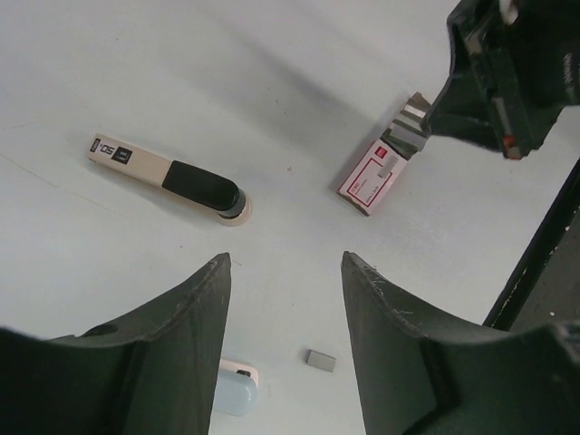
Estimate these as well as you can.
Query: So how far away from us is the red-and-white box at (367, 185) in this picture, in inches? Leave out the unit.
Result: 13.6
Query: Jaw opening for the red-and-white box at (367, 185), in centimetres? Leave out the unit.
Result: 3.9
